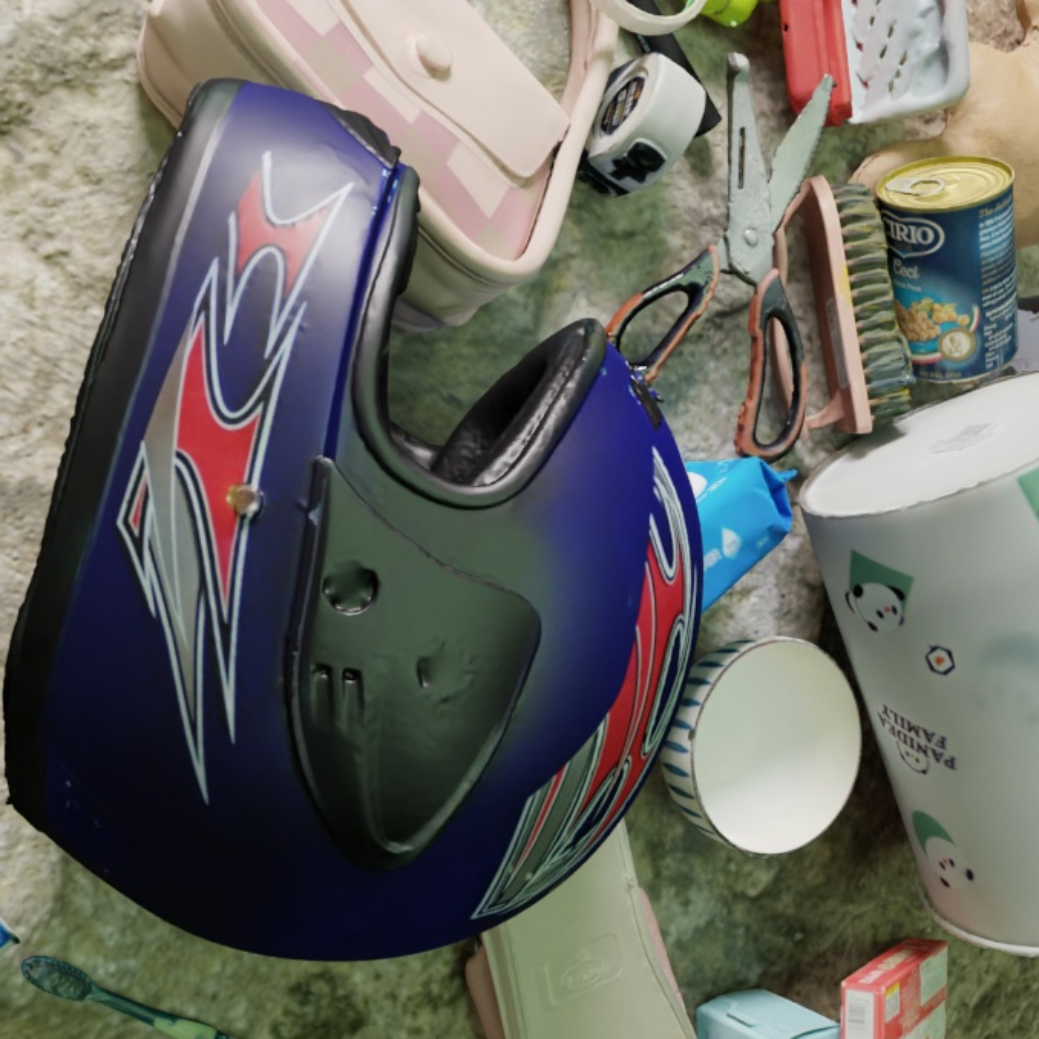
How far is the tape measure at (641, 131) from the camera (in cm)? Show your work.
Opposite edges: (581, 175), (692, 73)
True span parallel to the image plane: about 7.7 cm
Apparent span = sqrt((692 - 581)^2 + (175 - 73)^2) = 151 px
Focal length: about 1410 px
Depth = focal length * true span / apparent span = 1410 * 7.7 / 151 = 71.9 cm
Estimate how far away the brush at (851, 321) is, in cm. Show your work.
Opposite edges: (814, 176), (864, 434)
True span parallel to the image plane: about 14.9 cm
Apparent span = sqrt((864 - 814)^2 + (434 - 176)^2) = 263 px
Depth = focal length * true span / apparent span = 1410 * 14.9 / 263 = 79.9 cm
